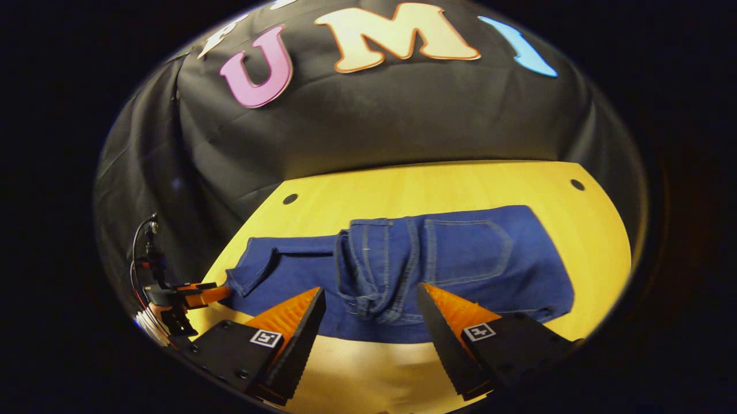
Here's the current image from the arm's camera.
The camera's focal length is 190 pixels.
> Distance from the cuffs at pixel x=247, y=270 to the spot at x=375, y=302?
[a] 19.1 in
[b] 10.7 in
b
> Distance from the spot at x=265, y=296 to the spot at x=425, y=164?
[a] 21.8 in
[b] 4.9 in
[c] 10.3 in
a
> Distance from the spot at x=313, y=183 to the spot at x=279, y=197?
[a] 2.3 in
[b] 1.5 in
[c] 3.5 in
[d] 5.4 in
d
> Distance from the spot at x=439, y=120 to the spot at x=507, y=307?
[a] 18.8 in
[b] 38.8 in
a
